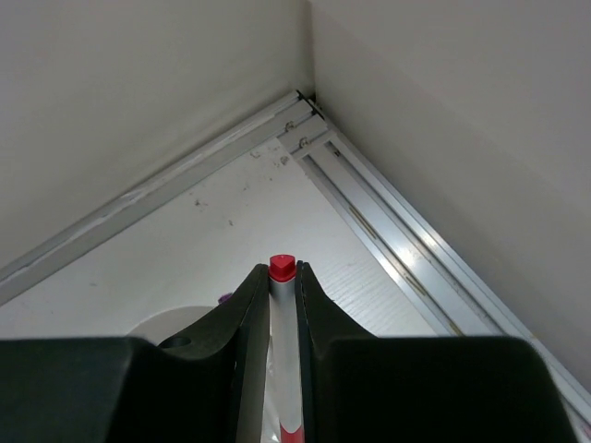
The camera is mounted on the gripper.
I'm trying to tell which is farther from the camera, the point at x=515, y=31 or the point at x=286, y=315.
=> The point at x=515, y=31
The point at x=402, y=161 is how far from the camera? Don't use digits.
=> Three hundred fifty-four millimetres
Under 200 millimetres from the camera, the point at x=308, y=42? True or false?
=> False
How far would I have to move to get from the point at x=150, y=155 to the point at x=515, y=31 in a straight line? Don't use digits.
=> Three hundred forty-two millimetres
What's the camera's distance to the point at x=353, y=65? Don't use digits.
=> Three hundred thirty-two millimetres
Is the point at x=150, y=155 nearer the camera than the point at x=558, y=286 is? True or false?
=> False
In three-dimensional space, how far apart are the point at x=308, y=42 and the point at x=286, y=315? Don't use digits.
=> Three hundred forty-one millimetres
